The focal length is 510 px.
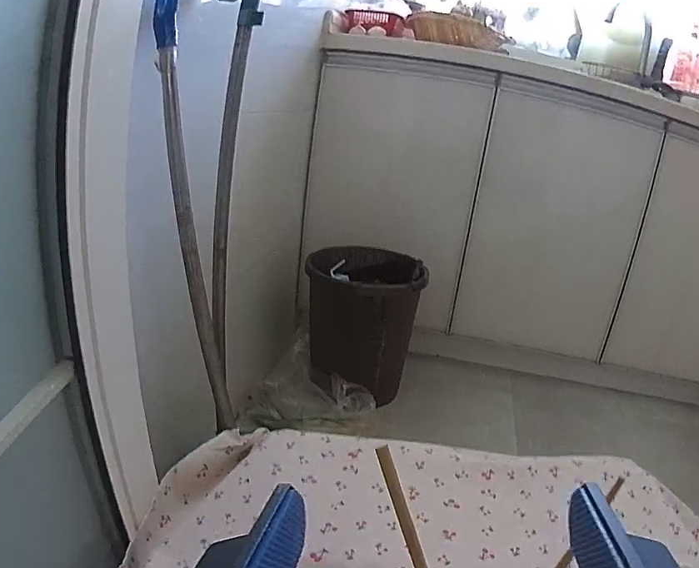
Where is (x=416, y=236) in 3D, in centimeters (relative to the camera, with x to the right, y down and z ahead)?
(15.6, -11.5, 121.9)

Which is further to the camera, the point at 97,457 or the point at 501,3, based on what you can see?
the point at 501,3

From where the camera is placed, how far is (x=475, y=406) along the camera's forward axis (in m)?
1.15

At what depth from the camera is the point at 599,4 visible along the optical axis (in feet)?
4.21

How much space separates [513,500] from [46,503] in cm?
45.7

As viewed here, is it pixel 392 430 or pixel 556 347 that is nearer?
pixel 392 430

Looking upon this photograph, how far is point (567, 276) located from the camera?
1160mm

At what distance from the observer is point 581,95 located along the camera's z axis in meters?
1.02

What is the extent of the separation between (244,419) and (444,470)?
22.43 inches

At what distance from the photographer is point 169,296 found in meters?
0.69

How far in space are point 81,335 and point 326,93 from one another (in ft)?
3.12

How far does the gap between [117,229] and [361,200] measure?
0.88m

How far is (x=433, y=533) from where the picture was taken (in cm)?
44.8

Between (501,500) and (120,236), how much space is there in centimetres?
45.3

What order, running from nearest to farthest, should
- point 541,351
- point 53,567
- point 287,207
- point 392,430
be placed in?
point 53,567 → point 392,430 → point 287,207 → point 541,351

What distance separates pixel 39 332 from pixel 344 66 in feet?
3.23

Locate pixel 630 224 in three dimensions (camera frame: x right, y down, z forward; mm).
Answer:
(648, -160, 1078)

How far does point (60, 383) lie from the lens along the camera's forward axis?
33.8 cm

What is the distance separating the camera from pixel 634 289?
3.695 feet

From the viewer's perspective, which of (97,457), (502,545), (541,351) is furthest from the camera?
(541,351)

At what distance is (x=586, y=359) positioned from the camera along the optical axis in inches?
48.07

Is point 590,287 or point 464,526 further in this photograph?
point 590,287

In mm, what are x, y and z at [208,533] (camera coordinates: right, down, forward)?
(-144, 230, 440)
